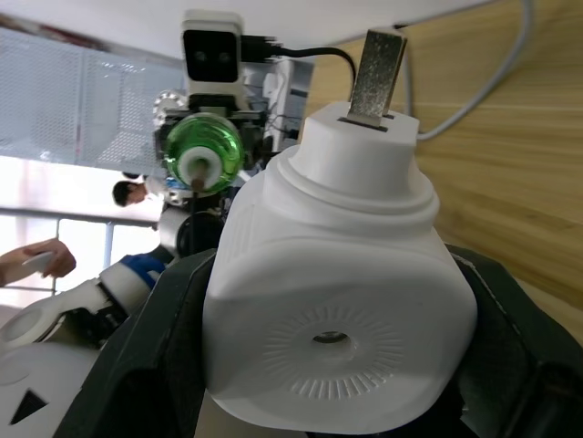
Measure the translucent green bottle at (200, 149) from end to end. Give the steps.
True span ≈ 5.4 cm
Endpoints: (169, 135), (240, 168)
Span in the image = sqrt((240 - 169)^2 + (168 - 135)^2) = 78 px
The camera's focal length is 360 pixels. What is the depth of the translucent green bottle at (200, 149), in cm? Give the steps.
Distance from the camera = focal length * true span / span in the image = 360 * 5.4 / 78 = 24.9 cm
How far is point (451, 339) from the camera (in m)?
0.073
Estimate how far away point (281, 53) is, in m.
0.288
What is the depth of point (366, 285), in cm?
6.5
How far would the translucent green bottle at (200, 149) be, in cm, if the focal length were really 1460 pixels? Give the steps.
Distance from the camera = focal length * true span / span in the image = 1460 * 5.4 / 78 = 101.1 cm
